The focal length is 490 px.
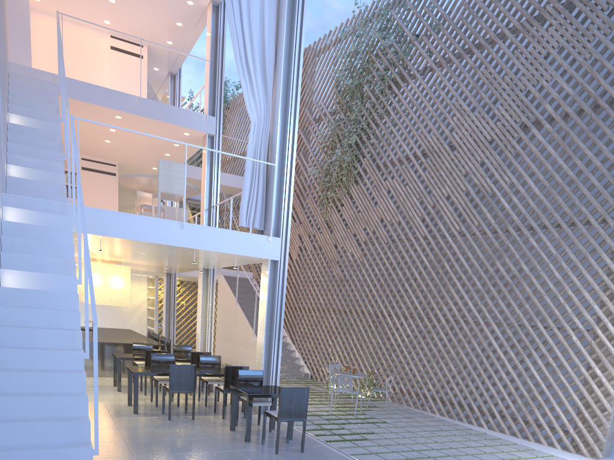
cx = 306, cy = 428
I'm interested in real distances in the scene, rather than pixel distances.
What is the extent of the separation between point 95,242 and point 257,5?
6.59 ft

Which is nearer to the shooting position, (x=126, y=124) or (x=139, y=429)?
(x=139, y=429)

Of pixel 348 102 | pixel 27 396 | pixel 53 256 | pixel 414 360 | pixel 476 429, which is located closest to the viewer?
pixel 27 396

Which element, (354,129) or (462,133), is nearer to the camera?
(462,133)

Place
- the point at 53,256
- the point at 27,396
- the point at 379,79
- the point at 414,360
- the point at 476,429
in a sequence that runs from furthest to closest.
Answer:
the point at 414,360 > the point at 379,79 > the point at 476,429 > the point at 53,256 > the point at 27,396

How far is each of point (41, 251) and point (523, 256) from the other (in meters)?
3.52

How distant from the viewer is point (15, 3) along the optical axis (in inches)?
171

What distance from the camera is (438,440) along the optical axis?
12.2 ft

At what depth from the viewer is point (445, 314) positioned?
186 inches

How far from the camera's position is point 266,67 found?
3528 mm

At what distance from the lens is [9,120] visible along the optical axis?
3770mm

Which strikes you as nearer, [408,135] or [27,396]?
[27,396]

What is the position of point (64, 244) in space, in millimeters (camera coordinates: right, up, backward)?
(-1403, 1062, -2853)

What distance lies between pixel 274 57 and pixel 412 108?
197 centimetres

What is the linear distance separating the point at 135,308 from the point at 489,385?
21.6 ft

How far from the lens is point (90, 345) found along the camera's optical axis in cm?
511

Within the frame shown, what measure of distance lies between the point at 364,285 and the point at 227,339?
2553 millimetres

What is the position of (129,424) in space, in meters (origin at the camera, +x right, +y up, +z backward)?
(-1.22, 0.02, -3.39)

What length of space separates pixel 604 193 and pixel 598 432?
1.68 meters

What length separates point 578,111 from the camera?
363 centimetres

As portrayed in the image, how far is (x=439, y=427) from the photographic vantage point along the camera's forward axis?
4.18 meters

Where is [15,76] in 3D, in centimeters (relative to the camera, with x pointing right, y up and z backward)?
(-246, 296, -415)

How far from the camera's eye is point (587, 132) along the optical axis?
138 inches
